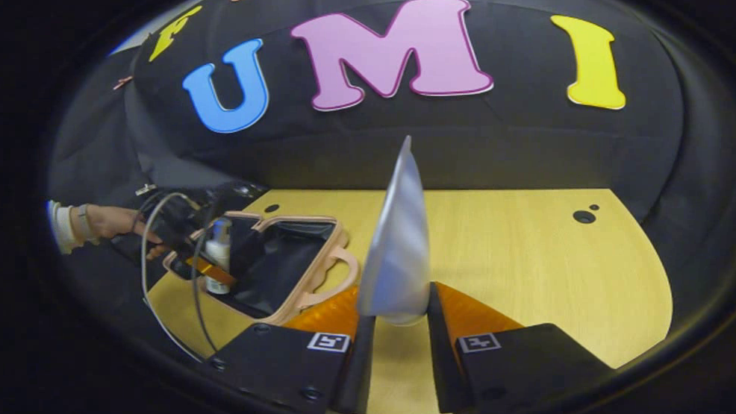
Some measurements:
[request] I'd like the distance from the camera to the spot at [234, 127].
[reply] around 53.9 cm
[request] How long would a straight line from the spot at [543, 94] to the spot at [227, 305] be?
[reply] around 76.3 cm
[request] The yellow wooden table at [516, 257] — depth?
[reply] around 31.9 cm
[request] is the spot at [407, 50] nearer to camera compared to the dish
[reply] not in frame
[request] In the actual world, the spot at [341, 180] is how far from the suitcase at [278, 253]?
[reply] around 29.6 cm
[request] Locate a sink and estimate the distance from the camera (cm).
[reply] sink not found
